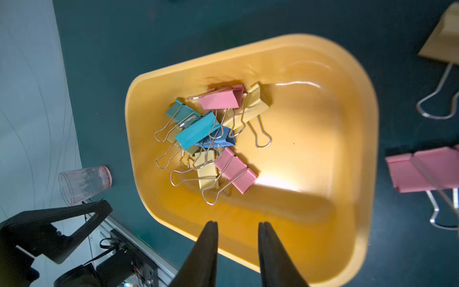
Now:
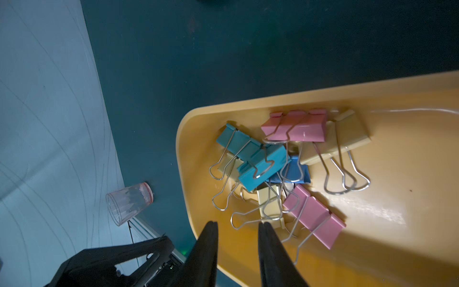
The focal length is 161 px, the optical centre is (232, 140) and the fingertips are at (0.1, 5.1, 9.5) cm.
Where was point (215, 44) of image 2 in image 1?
[170, 32]
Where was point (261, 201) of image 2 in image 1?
[198, 163]
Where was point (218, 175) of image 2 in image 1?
[161, 138]
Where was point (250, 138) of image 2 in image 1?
[194, 111]
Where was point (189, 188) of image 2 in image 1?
[136, 151]
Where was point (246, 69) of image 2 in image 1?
[192, 53]
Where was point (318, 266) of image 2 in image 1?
[238, 214]
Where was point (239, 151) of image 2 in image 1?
[182, 120]
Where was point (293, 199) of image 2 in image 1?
[221, 159]
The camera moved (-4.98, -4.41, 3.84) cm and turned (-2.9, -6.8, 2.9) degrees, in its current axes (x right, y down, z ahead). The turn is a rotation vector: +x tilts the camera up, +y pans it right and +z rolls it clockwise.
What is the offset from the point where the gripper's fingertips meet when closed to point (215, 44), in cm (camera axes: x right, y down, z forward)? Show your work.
Same point in image 1: (170, 32)
Lens distortion: small
Without the rotation = (170, 32) rotated by (2.9, 6.8, -2.9) degrees = (184, 27)
Shift in x = 184 - 215 = -31 px
Pixels from centre = 184 - 232 = -48 px
Depth = (focal length * move right - pixels from centre * move ahead) / shift = (161 * (-4.98) - (-48) * 3.84) / (-31) = (-801.78 - (-184.32)) / (-31) = -617.46 / (-31) = 19.9 cm
Right of the camera ~ -2.1 cm
Down from the camera ~ -11.1 cm
From the fingertips = (right, down, depth) - fingertips = (-2.1, -11.1, 19.9) - (0.1, 5.1, 9.5) = (-2.2, -16.2, 10.4) cm
Between the fingers? no
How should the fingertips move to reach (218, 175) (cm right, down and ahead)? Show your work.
Same point in image 1: (161, 138)
Lens distortion: small, but non-square pixels can throw off triangulation
Depth by eye ~ 21.3 cm
Right of the camera ~ -1.9 cm
Down from the camera ~ 4.3 cm
From the fingertips = (right, down, depth) - fingertips = (-1.9, 4.3, 21.3) - (0.1, 5.1, 9.5) = (-2.0, -0.8, 11.8) cm
Between the fingers? no
